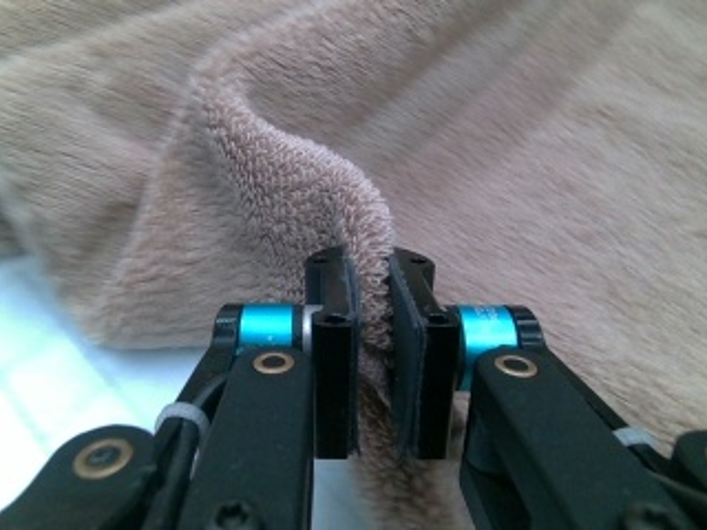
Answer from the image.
Q1. Tell me how far it is between the point at (x=458, y=292) and the point at (x=235, y=226).
[A] 0.041 m
[B] 0.057 m
[C] 0.029 m
[D] 0.081 m
A1. B

Q2. Compared with the point at (x=427, y=202), is the point at (x=25, y=217) closer to the camera?
[A] Yes
[B] No
A2. A

Q3. What's the depth to the point at (x=62, y=290)?
[A] 0.196 m
[B] 0.120 m
[C] 0.322 m
A3. B

Q4. From this vantage point, how far off is the point at (x=235, y=226)?
[A] 0.067 m
[B] 0.108 m
A4. B

Q5. How far does the point at (x=458, y=292) lie from the point of view of this shot?
[A] 0.123 m
[B] 0.041 m
[C] 0.071 m
A5. A

Q6. Is the point at (x=175, y=327) less than 0.2 m out from the lens?
[A] No
[B] Yes
A6. B

